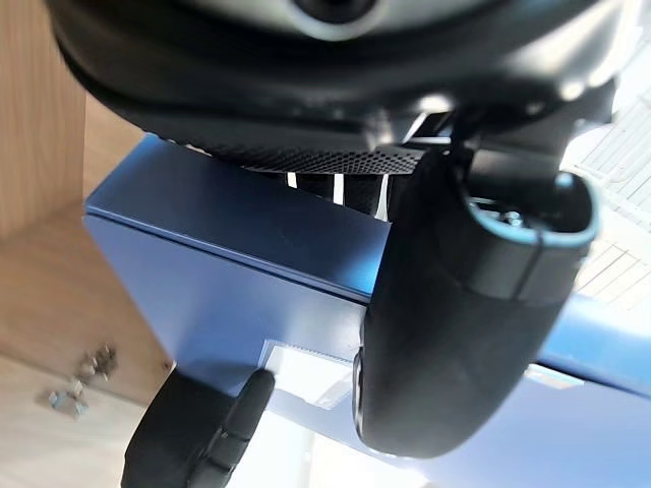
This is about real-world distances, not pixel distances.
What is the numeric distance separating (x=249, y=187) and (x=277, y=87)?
47mm

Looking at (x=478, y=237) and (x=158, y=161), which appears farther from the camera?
(x=158, y=161)

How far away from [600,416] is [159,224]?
0.152 m

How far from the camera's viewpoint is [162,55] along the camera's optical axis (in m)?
0.046

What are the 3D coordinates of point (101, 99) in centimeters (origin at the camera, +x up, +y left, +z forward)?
(2.9, 4.4, 5.5)

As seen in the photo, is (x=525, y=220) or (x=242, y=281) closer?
(x=525, y=220)

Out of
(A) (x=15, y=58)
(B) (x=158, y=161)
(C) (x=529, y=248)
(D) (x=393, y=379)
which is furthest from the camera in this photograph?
(A) (x=15, y=58)

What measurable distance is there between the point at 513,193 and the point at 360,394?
5.8cm

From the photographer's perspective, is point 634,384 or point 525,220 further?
point 634,384

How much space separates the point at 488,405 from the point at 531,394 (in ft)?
0.167

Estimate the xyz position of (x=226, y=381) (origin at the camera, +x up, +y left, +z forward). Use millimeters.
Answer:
(-65, 60, 161)

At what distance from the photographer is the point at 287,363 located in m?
0.132

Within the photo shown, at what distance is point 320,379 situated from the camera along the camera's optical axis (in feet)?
0.443

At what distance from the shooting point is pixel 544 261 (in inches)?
1.78

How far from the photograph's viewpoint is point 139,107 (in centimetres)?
5.4

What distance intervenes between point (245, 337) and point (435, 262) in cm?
9.4

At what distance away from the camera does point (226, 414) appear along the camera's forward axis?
15.6cm

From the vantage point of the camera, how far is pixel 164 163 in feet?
0.292

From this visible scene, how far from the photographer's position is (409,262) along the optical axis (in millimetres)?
55

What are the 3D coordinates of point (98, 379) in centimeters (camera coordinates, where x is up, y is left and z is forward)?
(-17.5, 34.7, 43.5)

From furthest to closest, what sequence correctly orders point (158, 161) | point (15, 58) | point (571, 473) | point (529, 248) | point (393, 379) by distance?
point (15, 58), point (571, 473), point (158, 161), point (393, 379), point (529, 248)

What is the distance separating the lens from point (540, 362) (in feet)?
0.250

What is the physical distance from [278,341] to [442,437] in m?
0.069
